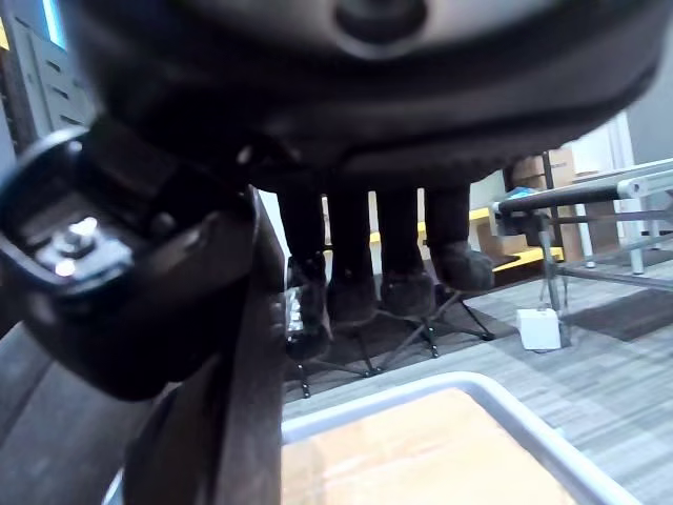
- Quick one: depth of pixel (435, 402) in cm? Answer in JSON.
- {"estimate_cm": 36.2}
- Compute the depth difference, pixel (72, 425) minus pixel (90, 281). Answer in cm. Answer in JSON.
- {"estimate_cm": 8.4}
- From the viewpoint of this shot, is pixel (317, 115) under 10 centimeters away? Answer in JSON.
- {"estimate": true}
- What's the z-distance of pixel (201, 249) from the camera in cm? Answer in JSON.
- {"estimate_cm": 5.6}
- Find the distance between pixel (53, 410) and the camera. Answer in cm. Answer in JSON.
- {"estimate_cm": 13.0}
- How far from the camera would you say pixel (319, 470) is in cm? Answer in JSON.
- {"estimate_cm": 30.3}
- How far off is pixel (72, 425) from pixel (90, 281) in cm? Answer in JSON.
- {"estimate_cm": 13.2}
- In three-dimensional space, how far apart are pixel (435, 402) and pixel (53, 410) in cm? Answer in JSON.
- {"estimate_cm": 33.9}
